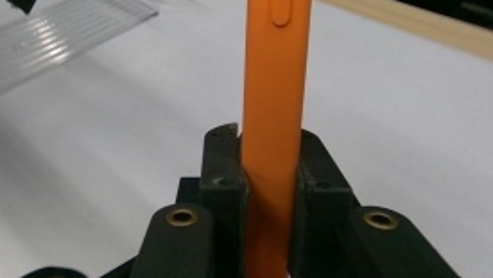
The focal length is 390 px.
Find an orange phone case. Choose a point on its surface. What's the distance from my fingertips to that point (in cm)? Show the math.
Where the fingertips would meet: pixel (250, 150), depth ≈ 11.2 cm
Orange phone case: pixel (278, 74), depth ≈ 7.3 cm
Forward = object depth − fingertip depth = 7.3 − 11.2 = -3.9 cm
Right of the fingertips ≈ 0.2 cm
Down from the fingertips ≈ -1.6 cm
Total distance = √(forward² + right² + down²) = √((-3.9)² + 0.2² + (-1.6)²) = 4.2 cm
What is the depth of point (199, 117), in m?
0.27
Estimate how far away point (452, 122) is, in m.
0.27
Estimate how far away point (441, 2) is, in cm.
131.8
